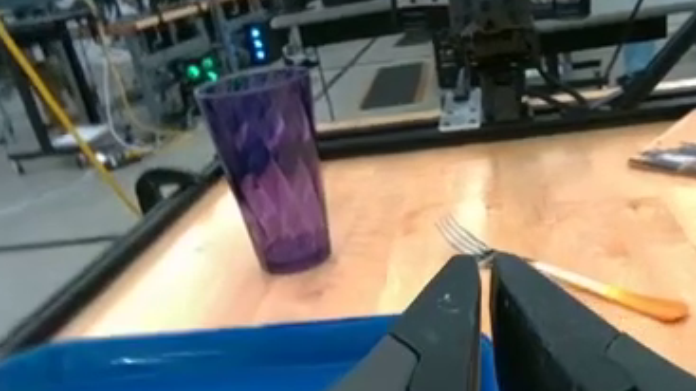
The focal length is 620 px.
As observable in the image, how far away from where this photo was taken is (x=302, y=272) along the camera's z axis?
0.54 metres

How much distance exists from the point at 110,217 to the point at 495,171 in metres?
3.36

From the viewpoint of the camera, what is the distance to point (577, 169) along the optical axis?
2.002 ft

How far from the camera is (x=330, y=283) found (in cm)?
50.3

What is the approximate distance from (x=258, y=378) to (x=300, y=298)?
97 millimetres

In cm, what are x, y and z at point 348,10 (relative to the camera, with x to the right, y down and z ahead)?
(0.3, -35.1, 117.0)

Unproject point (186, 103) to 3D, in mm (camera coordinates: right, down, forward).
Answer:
(-1452, -850, 5899)

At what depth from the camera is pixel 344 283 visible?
49.9cm

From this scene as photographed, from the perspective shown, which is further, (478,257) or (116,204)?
(116,204)

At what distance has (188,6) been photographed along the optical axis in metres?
6.03

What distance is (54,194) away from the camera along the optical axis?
4.33 m

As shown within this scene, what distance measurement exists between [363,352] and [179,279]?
0.775 ft

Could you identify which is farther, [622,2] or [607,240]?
[622,2]

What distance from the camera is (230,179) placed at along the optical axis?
51.3 centimetres

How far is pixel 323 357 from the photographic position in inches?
15.86

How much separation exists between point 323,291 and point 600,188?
27.6 centimetres

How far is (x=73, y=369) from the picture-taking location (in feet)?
1.48

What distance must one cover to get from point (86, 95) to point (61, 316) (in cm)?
539.6

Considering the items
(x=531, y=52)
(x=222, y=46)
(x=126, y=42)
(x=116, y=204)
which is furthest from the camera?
(x=222, y=46)

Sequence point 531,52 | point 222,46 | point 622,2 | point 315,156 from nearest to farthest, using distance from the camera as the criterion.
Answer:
point 315,156
point 531,52
point 622,2
point 222,46

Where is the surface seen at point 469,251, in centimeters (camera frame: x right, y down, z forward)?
(10.2, 4.6, 50.2)

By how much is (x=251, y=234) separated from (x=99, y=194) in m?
3.90

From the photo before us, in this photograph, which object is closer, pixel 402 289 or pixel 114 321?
pixel 402 289
